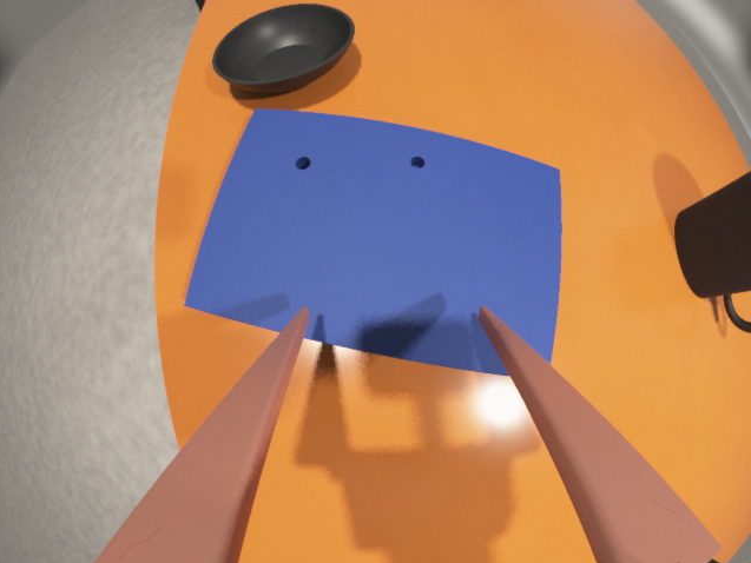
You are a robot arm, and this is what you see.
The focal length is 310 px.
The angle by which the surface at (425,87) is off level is 0 degrees.
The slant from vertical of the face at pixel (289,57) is 90 degrees.
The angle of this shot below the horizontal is 80 degrees.
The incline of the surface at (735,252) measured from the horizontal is 88 degrees.
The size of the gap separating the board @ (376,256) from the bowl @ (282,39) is 1.4 centimetres.
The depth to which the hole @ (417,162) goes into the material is 1.0 centimetres.
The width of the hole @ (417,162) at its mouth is 0.8 centimetres.
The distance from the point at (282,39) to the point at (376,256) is 21.2 centimetres.
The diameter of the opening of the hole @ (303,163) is 0.9 centimetres.
